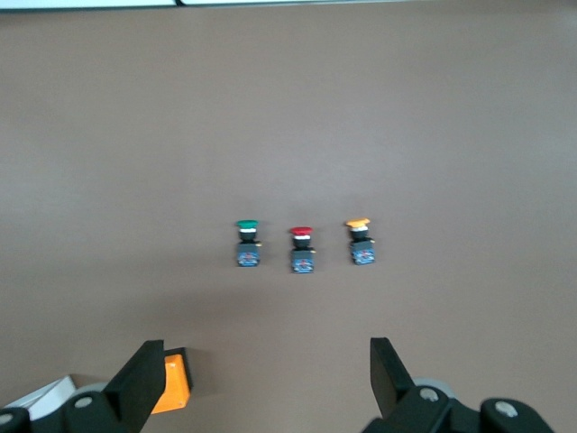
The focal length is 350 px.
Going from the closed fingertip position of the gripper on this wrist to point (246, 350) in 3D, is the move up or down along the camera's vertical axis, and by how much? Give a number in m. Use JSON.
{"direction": "down", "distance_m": 0.181}

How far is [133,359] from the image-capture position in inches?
5.17

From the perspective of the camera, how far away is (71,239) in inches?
24.09

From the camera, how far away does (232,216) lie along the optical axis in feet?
2.034

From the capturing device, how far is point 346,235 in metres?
0.630

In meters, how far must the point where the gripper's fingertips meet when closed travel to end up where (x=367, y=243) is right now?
0.463

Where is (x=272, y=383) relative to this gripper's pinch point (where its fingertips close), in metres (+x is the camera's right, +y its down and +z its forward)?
(-0.022, 0.245, 0.474)

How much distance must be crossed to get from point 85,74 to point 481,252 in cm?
77.5

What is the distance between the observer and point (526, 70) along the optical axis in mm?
625

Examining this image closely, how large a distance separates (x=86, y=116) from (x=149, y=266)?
0.929 ft

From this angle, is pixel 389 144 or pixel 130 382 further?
pixel 389 144

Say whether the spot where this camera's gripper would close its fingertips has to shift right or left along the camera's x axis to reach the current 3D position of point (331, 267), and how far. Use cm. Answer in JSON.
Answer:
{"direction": "right", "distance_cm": 8.4}

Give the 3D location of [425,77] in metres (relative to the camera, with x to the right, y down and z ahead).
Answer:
(0.242, -0.252, 0.619)

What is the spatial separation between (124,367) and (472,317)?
669 millimetres

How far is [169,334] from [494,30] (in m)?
0.799

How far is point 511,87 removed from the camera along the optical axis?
2.052ft

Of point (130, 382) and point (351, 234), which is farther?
point (351, 234)

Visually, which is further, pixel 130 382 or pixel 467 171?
pixel 467 171

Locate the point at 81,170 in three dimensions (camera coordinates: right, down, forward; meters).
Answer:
(-0.366, -0.082, 0.607)

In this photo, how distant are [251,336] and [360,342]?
0.657 feet

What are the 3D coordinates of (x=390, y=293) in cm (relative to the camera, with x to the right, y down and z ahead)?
(18.3, 13.9, 63.8)

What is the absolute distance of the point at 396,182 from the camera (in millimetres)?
628

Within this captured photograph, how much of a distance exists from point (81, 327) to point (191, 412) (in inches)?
9.90

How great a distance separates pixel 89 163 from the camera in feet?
1.989

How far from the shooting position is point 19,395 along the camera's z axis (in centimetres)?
62.1
